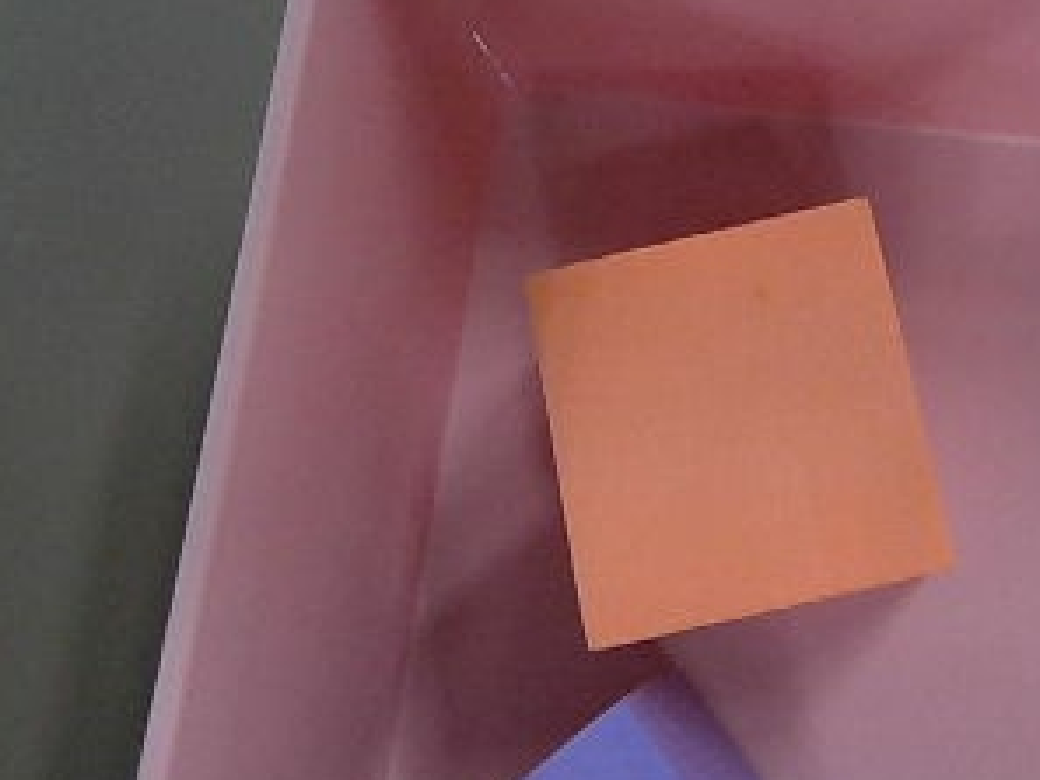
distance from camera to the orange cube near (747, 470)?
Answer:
~27cm
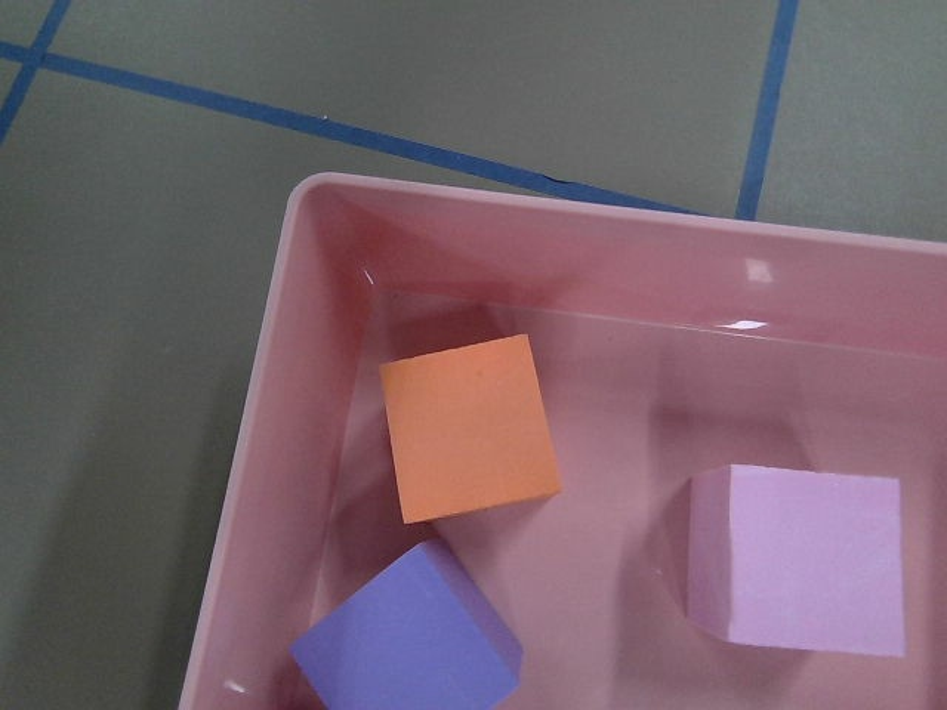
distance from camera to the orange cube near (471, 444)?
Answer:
~27cm
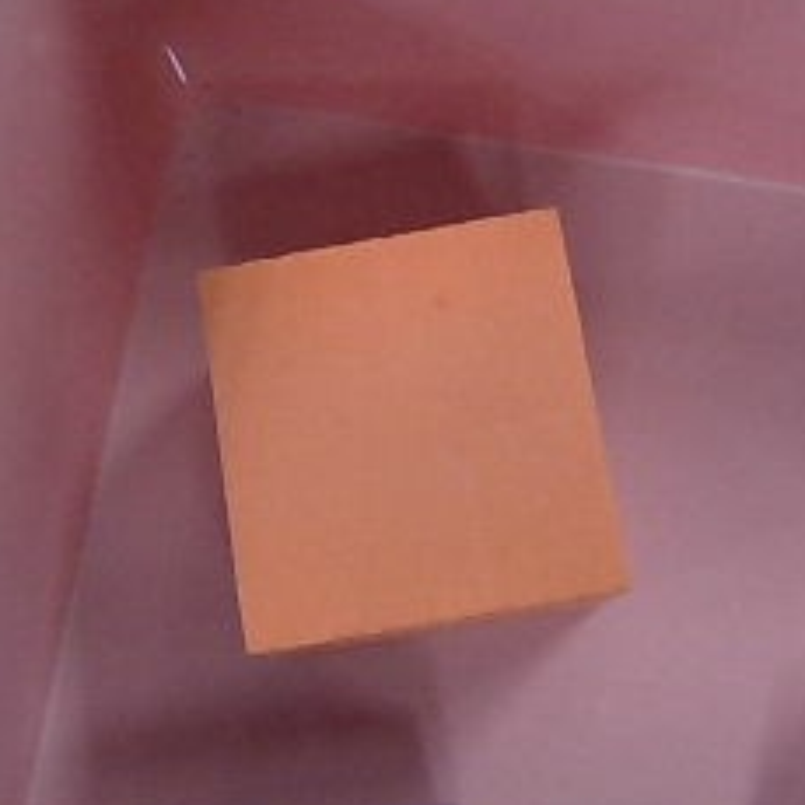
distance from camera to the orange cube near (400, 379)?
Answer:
~27cm
